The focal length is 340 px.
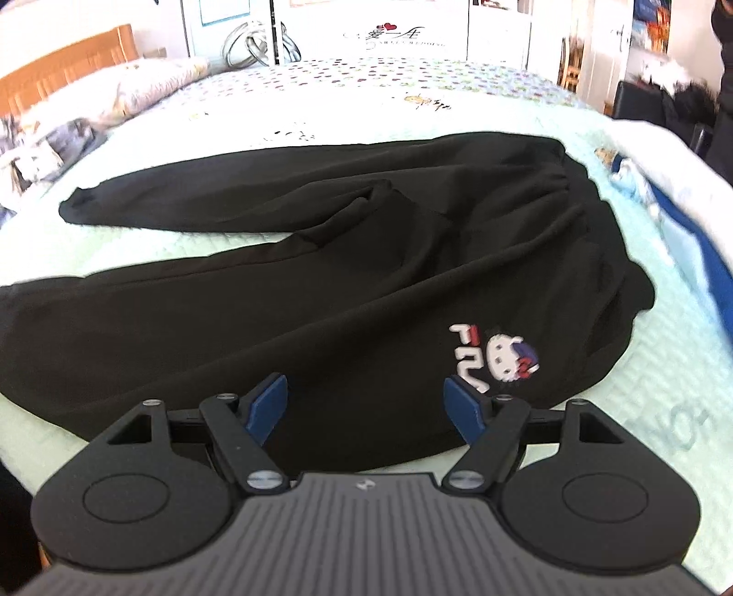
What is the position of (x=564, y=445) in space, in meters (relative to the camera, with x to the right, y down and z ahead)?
(0.045, 0.033, 0.063)

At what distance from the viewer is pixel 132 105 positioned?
0.947m

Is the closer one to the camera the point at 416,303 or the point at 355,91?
the point at 416,303

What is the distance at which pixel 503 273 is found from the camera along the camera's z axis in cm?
21.5

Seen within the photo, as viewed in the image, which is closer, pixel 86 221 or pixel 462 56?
pixel 86 221

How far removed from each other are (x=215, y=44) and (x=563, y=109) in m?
2.538

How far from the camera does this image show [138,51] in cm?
142.2

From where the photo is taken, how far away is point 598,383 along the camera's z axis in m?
0.187

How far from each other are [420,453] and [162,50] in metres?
2.844

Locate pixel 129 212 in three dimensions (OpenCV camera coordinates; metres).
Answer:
(-0.324, -0.117, 0.373)

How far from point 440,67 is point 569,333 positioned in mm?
1229

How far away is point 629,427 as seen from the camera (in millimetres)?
160

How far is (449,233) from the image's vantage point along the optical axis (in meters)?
0.260

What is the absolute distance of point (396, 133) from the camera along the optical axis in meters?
0.488

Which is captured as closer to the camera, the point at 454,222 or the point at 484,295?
the point at 484,295

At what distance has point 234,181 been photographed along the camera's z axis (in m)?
0.380

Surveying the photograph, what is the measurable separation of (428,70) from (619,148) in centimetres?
83.5

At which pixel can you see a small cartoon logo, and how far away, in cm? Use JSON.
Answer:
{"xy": [499, 358], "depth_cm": 18.2}

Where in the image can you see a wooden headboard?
(60,68)
